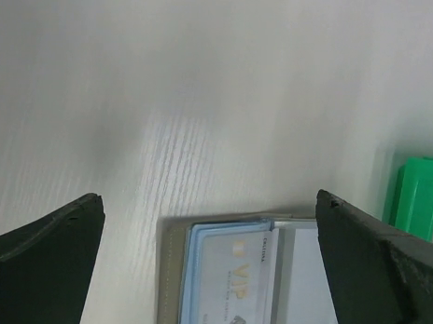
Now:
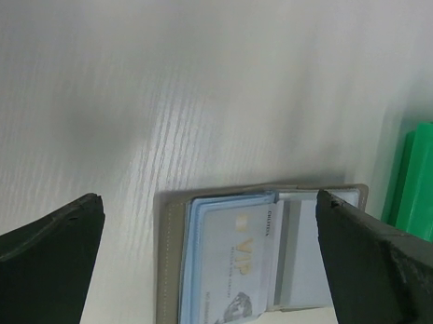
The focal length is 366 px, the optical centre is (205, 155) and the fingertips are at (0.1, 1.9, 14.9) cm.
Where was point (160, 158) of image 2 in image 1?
[164, 186]
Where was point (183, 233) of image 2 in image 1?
[183, 256]
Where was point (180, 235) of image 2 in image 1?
[180, 258]
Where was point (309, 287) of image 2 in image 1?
[305, 312]
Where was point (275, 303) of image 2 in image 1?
out of view
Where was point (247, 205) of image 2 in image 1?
[244, 231]
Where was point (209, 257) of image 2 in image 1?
[208, 280]
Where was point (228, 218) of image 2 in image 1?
[225, 243]
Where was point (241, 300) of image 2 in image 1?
[237, 323]
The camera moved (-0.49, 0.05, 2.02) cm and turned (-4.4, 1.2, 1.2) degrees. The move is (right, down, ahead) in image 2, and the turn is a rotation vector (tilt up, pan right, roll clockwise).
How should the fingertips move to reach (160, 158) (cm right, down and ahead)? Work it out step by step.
In image 1: (164, 186)
Lens distortion: small
Corrected for the turn = (164, 186) rotated by (4.4, -1.2, -1.2) degrees = (157, 159)
Shift in x = 157 - 160 = -3 px, too small to triangulate
Depth by eye ~ 21.8 cm
Right of the camera = (x - centre x) * depth / focal length = (160 - 205) * 21.8 / 366 = -2.7 cm
Down from the camera = (y - centre y) * depth / focal length = (158 - 155) * 21.8 / 366 = 0.2 cm
Offset = (right, down, depth) - fingertips = (-2.7, 0.2, 21.8) - (0.1, 1.9, 14.9) = (-2.8, -1.7, 6.9) cm
If I closed now, would that point be between the fingertips? no
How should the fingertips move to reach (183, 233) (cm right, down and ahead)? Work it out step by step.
In image 1: (183, 256)
Lens distortion: small
Corrected for the turn = (183, 256) rotated by (4.4, -1.2, -1.2) degrees = (178, 227)
Shift in y = 227 - 233 = -6 px, too small to triangulate
Depth by eye ~ 22.7 cm
Right of the camera = (x - centre x) * depth / focal length = (183 - 205) * 22.7 / 366 = -1.4 cm
Down from the camera = (y - centre y) * depth / focal length = (233 - 155) * 22.7 / 366 = 4.8 cm
Offset = (right, down, depth) - fingertips = (-1.4, 4.8, 22.7) - (0.1, 1.9, 14.9) = (-1.5, 2.9, 7.8) cm
If I closed now, would that point be between the fingertips? no
